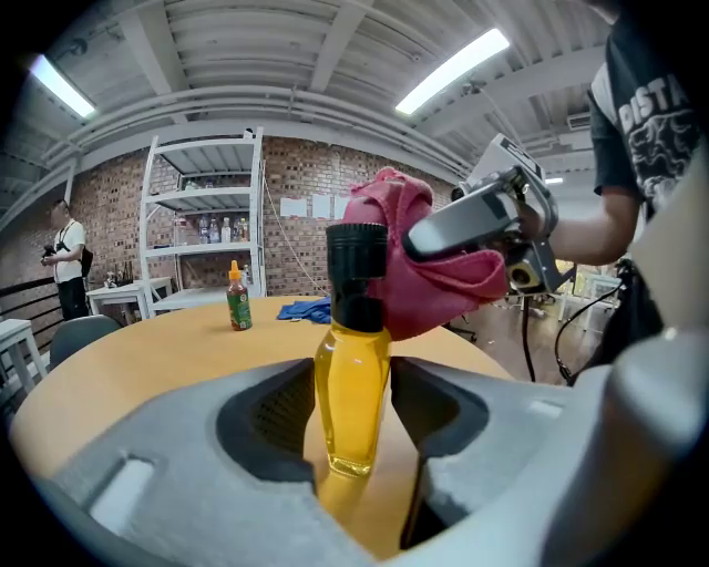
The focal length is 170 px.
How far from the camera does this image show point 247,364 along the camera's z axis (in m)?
0.256

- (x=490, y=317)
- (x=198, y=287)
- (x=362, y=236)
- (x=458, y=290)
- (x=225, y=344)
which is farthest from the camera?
(x=490, y=317)

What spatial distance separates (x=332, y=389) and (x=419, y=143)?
318.9cm

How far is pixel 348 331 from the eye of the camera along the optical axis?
0.081 metres

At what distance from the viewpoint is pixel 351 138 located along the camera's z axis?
6.341 feet

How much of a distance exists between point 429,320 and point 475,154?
3976 mm

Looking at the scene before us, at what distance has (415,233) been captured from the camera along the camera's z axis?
97 mm

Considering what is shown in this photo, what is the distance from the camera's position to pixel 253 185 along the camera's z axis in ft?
3.482

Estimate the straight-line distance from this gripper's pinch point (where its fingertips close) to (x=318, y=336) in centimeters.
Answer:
30.0

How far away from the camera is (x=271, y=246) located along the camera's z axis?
1.759 metres

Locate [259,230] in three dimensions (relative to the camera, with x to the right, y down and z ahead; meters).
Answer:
(-1.006, -0.510, 1.626)

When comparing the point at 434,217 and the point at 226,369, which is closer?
the point at 434,217

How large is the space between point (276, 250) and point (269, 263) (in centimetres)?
15.8

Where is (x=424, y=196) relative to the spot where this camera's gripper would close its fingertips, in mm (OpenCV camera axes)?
(45, -114, 2)

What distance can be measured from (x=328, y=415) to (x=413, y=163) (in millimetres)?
3261

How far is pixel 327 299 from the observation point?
567 mm

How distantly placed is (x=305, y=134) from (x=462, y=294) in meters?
2.512

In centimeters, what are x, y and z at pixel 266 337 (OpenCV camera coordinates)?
(-20.9, 14.1, 36.3)

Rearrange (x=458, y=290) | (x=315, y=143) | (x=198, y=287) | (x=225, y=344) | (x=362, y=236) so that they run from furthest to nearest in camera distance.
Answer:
(x=315, y=143), (x=198, y=287), (x=225, y=344), (x=458, y=290), (x=362, y=236)

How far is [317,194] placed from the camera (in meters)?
1.886

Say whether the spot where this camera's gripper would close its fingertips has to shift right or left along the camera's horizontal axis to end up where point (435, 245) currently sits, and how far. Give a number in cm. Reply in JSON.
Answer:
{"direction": "right", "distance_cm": 4.1}

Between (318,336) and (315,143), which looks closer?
(318,336)

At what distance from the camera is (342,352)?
80 mm

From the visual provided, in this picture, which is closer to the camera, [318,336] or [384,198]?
[384,198]

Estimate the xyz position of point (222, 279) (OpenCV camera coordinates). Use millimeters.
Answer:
(-1449, 15, 1570)

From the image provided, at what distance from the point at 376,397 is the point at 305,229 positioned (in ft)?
6.591

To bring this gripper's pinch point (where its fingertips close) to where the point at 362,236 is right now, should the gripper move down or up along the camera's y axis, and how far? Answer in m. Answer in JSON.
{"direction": "up", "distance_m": 0.071}
